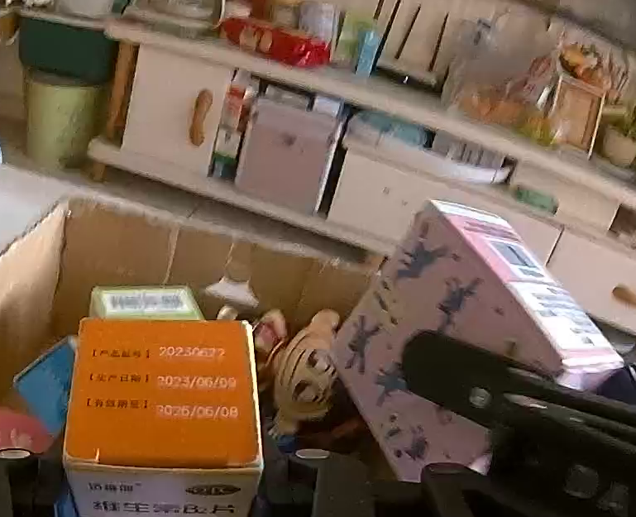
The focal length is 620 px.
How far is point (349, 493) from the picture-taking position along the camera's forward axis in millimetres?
91

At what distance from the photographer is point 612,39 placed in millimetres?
1319

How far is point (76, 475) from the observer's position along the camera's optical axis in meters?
0.101

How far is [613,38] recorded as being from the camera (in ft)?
4.320

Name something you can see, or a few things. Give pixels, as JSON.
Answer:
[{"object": "green-topped carton", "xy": [145, 302]}, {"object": "open cardboard box", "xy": [1, 317]}, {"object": "orange vitamin box", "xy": [162, 408]}, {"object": "striped tiger toy", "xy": [303, 370]}]

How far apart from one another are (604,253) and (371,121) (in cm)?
60.2

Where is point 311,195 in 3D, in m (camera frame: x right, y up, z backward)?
(-0.013, 0.144, -1.427)

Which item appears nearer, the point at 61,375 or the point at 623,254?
the point at 61,375

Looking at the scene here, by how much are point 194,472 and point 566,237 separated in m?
1.332

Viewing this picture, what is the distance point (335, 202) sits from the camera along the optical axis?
140.7 cm

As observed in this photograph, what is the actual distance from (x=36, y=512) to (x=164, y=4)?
148.2 cm

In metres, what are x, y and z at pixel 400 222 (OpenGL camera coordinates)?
(0.187, 0.080, -1.383)

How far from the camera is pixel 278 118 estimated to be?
4.543ft

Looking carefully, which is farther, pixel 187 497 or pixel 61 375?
pixel 61 375

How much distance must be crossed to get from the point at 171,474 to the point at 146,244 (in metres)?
0.232

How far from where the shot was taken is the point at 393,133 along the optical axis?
1340mm

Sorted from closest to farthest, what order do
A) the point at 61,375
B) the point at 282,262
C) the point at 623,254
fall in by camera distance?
the point at 61,375, the point at 282,262, the point at 623,254

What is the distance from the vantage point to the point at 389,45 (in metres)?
1.496
